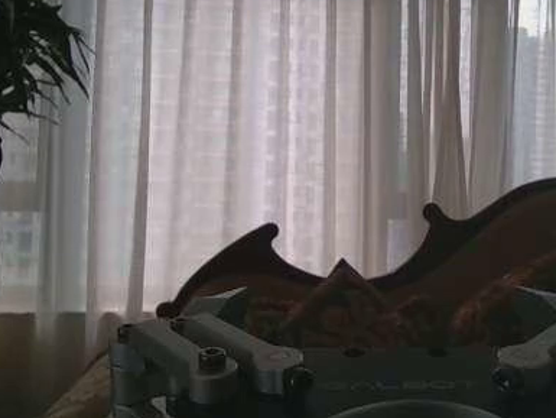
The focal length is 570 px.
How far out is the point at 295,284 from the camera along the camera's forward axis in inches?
73.53

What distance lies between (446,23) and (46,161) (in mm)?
1823

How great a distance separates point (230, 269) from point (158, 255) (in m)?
0.69

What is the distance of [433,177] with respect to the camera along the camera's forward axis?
97.87 inches

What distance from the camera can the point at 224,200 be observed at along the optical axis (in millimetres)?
2462

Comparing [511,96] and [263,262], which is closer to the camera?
[263,262]

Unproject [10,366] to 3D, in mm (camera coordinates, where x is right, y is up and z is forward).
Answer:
(-1064, -627, 2479)

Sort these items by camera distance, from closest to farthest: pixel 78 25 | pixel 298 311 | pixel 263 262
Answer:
pixel 298 311 < pixel 263 262 < pixel 78 25

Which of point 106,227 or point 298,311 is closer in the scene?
point 298,311

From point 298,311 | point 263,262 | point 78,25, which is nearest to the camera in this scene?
point 298,311

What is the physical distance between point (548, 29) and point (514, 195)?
108.8cm

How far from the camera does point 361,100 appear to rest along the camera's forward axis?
2.46 m

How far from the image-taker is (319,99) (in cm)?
245.7

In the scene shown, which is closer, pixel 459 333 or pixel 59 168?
pixel 459 333

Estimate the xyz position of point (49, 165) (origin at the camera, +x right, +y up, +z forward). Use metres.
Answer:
(-0.928, 0.184, 2.450)

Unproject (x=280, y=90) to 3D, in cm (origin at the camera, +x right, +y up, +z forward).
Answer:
(1.4, 51.6, 245.1)

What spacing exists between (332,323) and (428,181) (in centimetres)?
116.2

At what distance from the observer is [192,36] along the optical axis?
2.43 metres

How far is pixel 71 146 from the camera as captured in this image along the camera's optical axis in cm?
244.4

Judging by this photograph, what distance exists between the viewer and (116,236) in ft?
8.07

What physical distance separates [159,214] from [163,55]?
0.67m

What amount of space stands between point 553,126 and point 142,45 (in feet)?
6.18

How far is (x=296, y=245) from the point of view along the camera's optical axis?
97.47 inches
